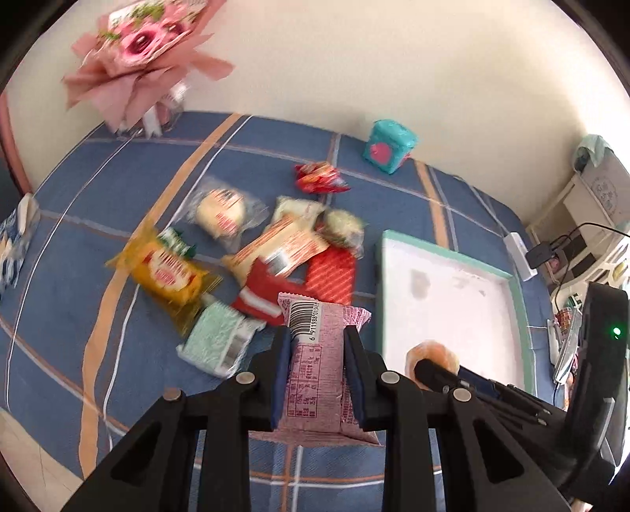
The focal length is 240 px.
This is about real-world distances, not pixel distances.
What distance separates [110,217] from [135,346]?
19.7cm

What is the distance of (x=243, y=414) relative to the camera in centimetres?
6.3

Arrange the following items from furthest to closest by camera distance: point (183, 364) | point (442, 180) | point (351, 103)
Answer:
point (442, 180) → point (351, 103) → point (183, 364)

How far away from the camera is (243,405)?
0.066 m

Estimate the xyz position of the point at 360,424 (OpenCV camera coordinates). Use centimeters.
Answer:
(1.5, 5.0, 6.5)

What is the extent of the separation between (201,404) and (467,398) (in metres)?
0.090

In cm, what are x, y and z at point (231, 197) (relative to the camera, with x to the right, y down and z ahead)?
(-9.3, -8.2, 25.3)

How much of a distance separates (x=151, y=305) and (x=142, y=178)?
227 mm

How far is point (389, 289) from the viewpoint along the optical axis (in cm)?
29.3

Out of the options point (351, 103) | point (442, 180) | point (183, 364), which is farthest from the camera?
point (442, 180)

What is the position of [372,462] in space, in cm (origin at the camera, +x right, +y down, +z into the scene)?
(6.0, 19.5, 18.3)

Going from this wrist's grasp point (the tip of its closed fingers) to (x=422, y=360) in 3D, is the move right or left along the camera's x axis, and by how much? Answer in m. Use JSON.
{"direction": "right", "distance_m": 0.081}

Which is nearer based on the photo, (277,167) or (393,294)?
(393,294)

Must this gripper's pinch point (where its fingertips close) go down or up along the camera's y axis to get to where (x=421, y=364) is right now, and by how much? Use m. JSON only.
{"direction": "down", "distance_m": 0.035}

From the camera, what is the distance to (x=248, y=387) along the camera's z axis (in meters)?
0.071

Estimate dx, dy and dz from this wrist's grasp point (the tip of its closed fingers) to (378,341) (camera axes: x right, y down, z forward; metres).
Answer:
(0.069, 0.040, 0.112)

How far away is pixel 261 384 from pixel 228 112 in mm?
570

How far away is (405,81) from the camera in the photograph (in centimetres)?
35.5

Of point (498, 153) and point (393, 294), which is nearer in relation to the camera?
point (393, 294)

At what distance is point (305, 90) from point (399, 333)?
1.584 feet

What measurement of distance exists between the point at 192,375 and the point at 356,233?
0.793ft

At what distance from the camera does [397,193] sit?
0.396 m

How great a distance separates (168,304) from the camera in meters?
0.195

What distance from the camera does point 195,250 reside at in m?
0.260

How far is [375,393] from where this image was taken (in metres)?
0.073

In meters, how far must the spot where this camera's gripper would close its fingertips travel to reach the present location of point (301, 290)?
0.102
